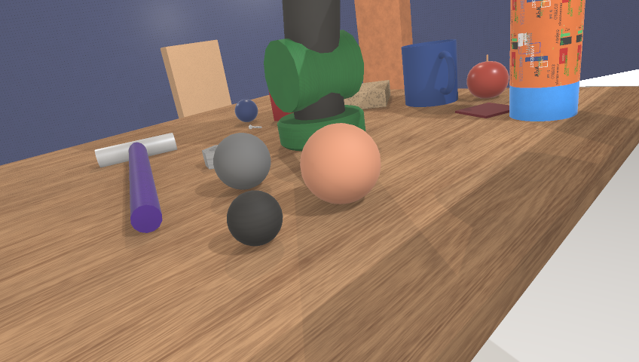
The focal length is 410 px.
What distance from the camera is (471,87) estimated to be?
64.2cm

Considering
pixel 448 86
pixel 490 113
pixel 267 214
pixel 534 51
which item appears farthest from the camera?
pixel 448 86

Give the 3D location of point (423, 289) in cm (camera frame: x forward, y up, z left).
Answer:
(21.9, -5.9, -5.6)

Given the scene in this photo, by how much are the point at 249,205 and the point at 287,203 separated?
3.52 inches

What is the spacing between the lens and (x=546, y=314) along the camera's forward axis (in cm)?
125.4

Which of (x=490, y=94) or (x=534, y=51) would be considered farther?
(x=490, y=94)

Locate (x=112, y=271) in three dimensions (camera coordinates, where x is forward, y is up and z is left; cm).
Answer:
(29.1, -6.4, 14.8)

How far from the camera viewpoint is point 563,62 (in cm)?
45.9

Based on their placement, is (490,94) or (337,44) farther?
(490,94)

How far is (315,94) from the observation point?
1.634ft

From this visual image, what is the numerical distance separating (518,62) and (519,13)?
0.054 meters

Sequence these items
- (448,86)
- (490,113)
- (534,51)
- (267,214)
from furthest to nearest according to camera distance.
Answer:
(448,86) → (490,113) → (534,51) → (267,214)

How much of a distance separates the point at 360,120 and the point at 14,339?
0.407 m

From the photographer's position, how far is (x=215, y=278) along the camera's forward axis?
261 millimetres

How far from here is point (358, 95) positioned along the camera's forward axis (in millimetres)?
712

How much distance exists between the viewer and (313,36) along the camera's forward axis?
1.564 ft

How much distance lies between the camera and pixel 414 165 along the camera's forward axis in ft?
1.333

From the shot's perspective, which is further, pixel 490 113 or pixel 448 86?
pixel 448 86

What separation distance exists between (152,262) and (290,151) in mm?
265

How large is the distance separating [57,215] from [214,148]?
7.33 inches

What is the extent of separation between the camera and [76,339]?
22.3 centimetres

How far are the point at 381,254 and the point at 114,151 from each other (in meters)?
0.481

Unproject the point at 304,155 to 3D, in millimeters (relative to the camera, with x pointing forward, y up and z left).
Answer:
(324, 20, 12)
